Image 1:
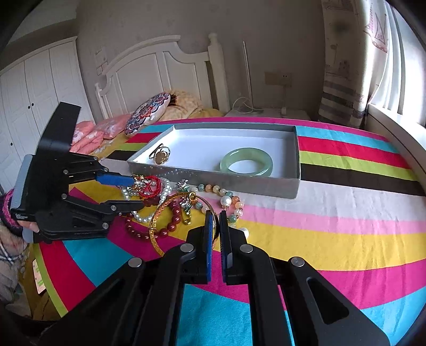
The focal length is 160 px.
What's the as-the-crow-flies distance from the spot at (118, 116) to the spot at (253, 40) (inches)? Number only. 55.5
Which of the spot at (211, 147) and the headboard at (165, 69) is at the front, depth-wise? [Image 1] spot at (211, 147)
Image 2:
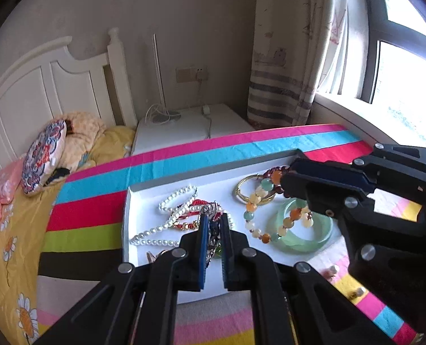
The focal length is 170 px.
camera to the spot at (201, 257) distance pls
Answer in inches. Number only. 3.0
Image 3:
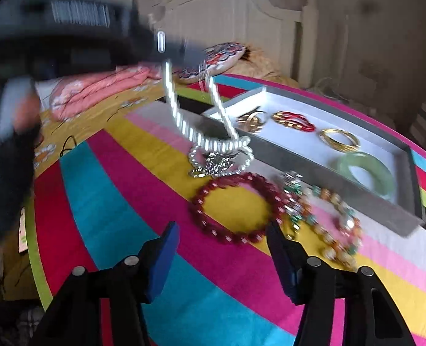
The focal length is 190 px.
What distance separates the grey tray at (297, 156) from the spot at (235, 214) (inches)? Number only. 3.2
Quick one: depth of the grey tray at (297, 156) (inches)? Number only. 6.7
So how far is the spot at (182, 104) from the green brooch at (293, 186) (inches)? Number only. 10.7
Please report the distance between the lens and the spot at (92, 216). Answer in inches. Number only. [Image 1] 5.5
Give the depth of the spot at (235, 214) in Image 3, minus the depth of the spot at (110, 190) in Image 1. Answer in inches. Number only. -4.4
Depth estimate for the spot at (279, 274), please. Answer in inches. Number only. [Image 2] 2.6
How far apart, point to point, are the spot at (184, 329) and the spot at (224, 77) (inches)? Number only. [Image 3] 20.9
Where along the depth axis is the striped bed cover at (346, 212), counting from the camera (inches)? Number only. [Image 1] 6.0
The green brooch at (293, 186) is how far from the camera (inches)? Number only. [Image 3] 6.6
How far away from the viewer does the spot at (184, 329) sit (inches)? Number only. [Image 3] 3.8
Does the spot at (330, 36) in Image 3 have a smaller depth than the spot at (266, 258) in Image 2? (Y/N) N.
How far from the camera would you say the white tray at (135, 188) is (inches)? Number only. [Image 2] 9.4
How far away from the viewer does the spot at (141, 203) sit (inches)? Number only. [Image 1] 7.8
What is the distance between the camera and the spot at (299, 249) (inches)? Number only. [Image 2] 6.6
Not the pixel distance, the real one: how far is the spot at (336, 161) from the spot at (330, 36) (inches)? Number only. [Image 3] 37.2
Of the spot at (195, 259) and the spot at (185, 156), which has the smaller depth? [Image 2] spot at (195, 259)
